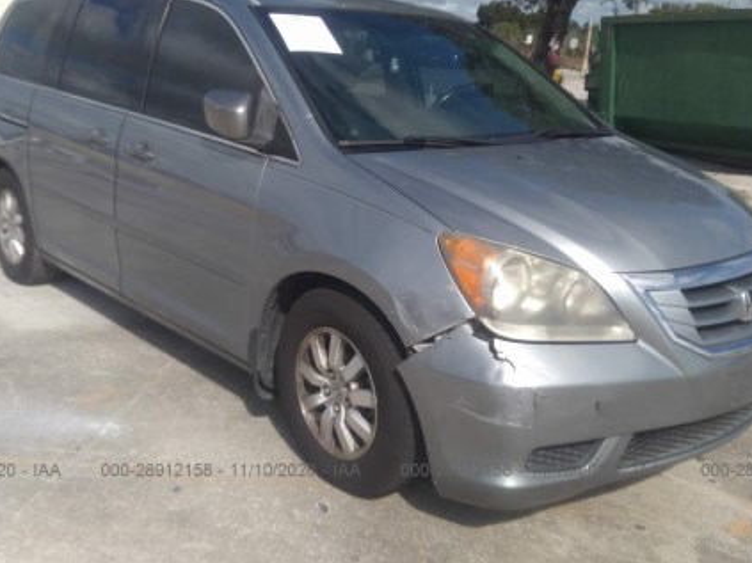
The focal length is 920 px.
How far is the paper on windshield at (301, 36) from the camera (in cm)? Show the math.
Edge pixels: (269, 15), (342, 53)
Actual size ≈ 33.8 cm
Size in the image = √((342 − 269)² + (53 − 15)²) = 82 px
Distance from the camera = focal length × actual size / size in the image = 920 × 33.8 / 82 = 379.2 cm
